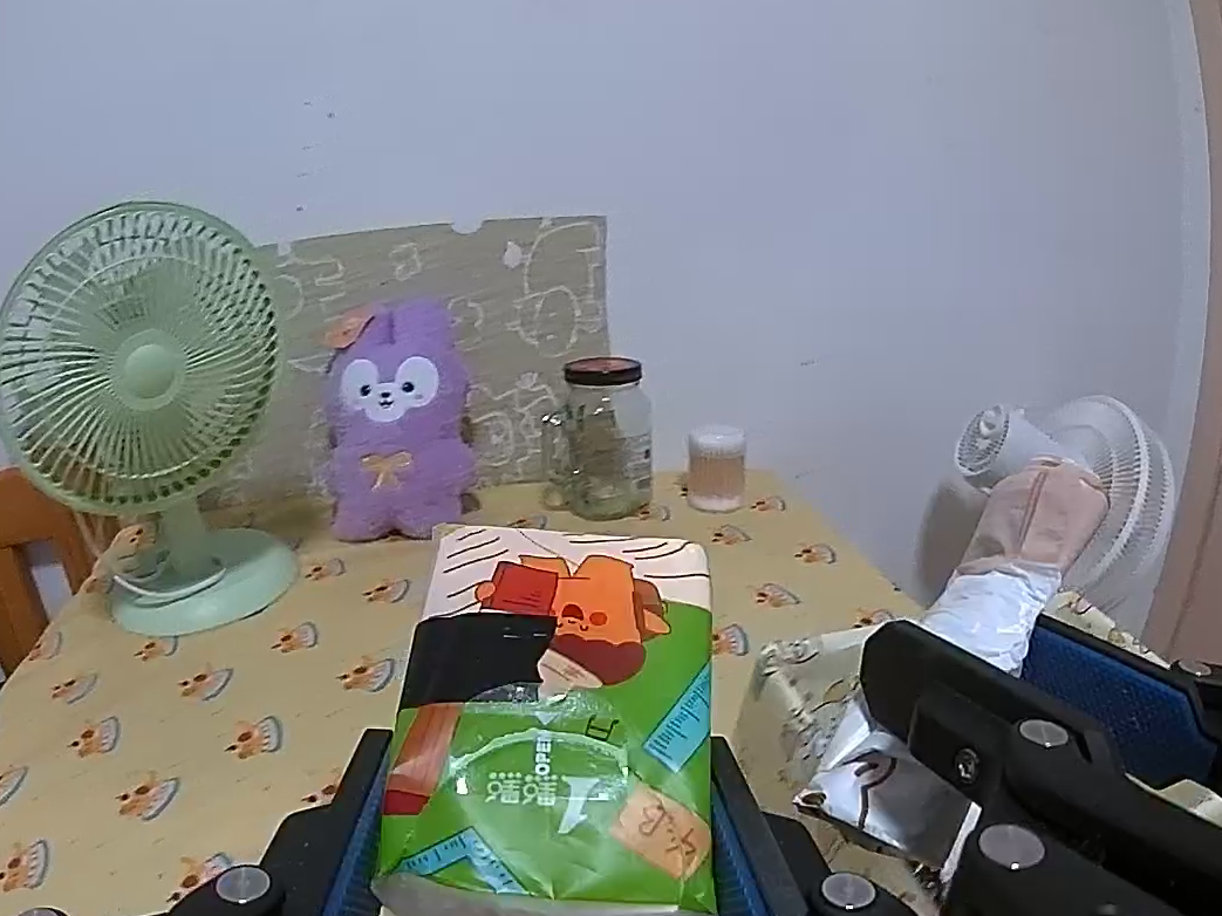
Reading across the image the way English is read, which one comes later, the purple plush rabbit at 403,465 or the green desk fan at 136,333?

the purple plush rabbit

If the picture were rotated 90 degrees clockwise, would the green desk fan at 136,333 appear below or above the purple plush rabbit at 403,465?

above

